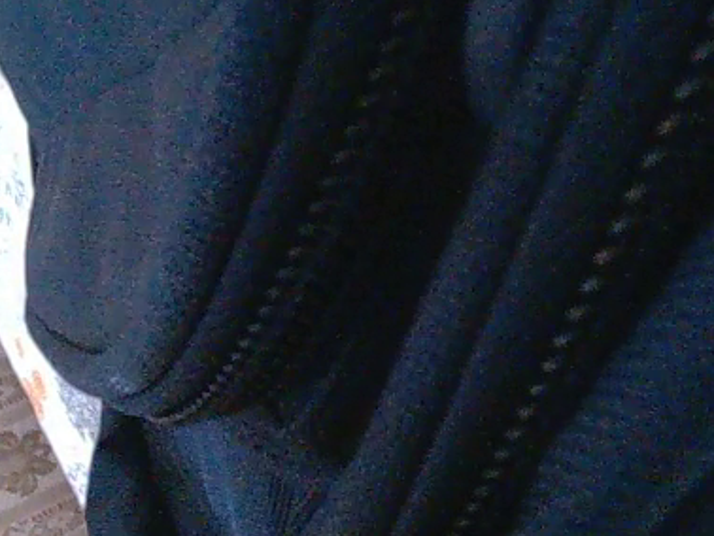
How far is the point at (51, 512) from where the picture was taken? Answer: 71.1 cm
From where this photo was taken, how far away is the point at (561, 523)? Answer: 6.2 cm
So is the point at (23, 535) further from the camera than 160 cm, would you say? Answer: no
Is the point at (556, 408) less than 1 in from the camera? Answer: no
